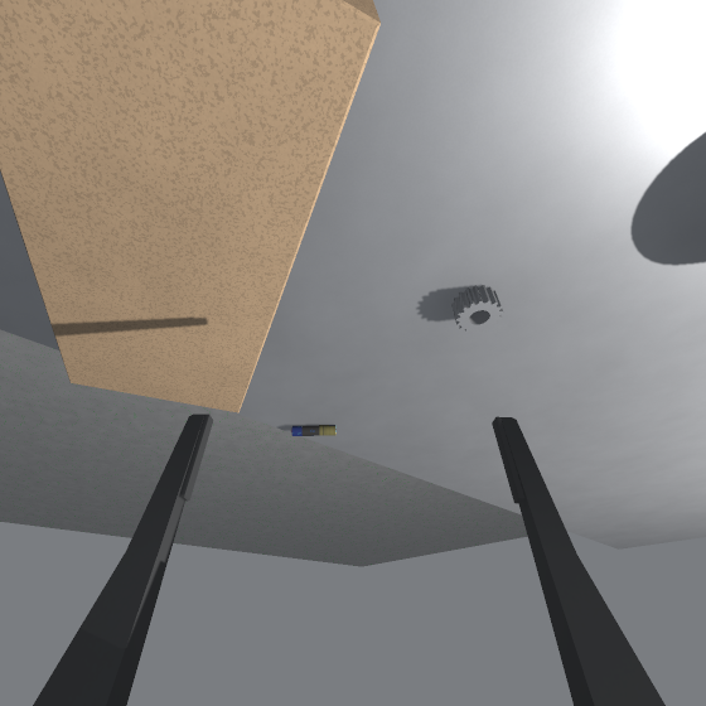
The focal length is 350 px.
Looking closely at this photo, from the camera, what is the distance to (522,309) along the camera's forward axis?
0.772ft

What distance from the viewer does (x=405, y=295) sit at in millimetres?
224

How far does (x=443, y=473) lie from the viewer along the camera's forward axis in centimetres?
47.2

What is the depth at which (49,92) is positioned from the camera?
0.315ft

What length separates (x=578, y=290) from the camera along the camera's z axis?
223mm

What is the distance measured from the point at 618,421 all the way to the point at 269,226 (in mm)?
402

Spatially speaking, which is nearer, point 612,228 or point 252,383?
point 612,228

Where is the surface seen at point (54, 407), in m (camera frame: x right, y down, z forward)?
(-1.387, 0.255, 1.642)

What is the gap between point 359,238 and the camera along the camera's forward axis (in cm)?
19.1

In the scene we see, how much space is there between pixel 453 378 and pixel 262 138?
0.782ft

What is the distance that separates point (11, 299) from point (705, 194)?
0.393m

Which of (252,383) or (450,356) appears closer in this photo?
(450,356)

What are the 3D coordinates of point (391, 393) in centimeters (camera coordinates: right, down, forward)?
(3.4, 3.7, 31.5)

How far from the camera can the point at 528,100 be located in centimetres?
14.3

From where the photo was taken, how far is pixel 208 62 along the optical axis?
3.61 inches

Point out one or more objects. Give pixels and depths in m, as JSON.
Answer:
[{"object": "battery", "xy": [314, 430], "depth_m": 0.351}, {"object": "gear", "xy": [475, 303], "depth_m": 0.213}, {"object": "box", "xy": [170, 174], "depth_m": 0.114}]

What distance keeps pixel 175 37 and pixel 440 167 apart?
11.3cm

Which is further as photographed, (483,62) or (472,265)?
(472,265)
